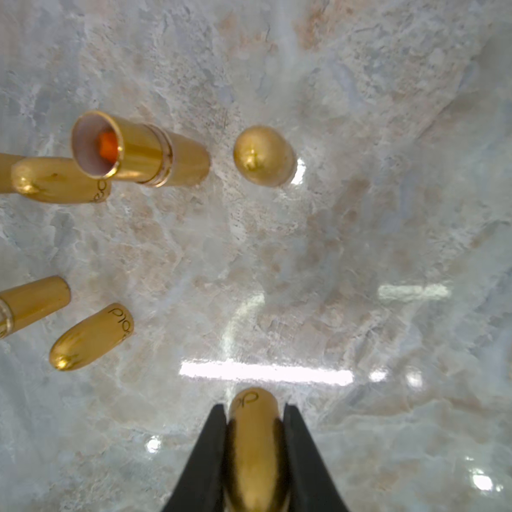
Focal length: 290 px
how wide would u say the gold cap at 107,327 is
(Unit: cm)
1.8 cm
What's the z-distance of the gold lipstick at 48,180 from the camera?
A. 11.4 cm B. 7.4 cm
A
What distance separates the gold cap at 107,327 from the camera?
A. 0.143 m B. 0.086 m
A
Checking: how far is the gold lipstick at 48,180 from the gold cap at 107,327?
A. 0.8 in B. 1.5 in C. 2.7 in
C
